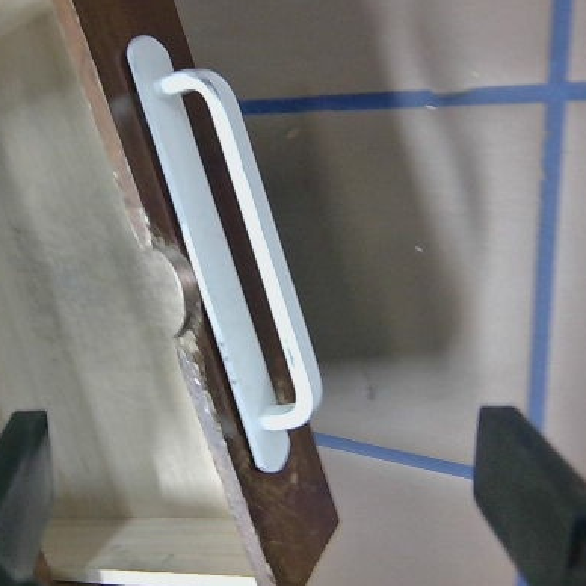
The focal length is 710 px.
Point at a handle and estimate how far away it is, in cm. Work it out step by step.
Pixel: (162, 85)
Edges: (179, 71), (291, 427)
Size in the image = sqrt((291 - 179)**2 + (427 - 71)**2) = 373 px
True size ~ 16.2 cm
Depth = focal length * true size / size in the image = 710 * 16.2 / 373 = 30.8 cm
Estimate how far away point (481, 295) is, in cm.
41.4
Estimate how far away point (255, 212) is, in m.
0.297
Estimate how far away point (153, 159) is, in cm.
30.1
